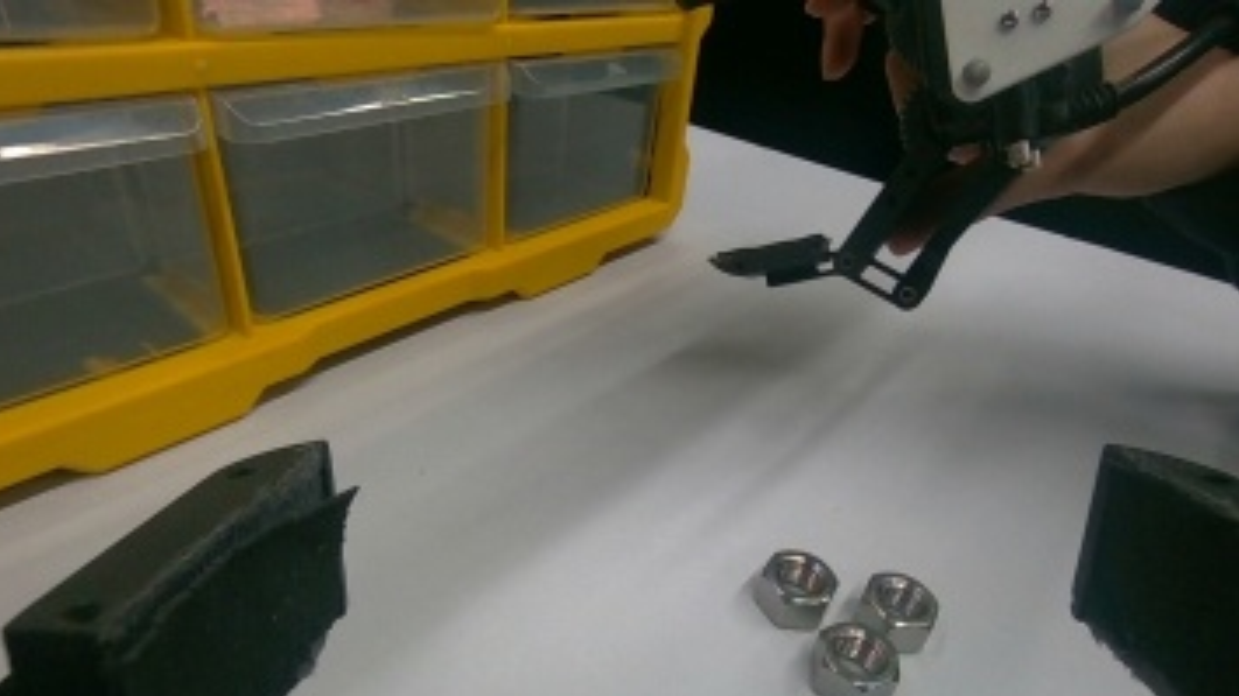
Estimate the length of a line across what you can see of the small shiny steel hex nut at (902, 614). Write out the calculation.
True span ≈ 2.0 cm
Opposite edges: (865, 595), (930, 628)
Apparent span = √((930 − 865)² + (628 − 595)²) = 73 px
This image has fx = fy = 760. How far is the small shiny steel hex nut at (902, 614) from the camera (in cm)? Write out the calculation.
Depth = focal length × true span ÷ apparent span = 760 × 2.0 ÷ 73 = 20.8 cm
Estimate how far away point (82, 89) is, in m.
0.195
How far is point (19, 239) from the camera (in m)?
0.206
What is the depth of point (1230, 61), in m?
0.254
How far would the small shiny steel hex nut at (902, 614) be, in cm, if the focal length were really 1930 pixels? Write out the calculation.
Depth = focal length × true span ÷ apparent span = 1930 × 2.0 ÷ 73 = 52.9 cm
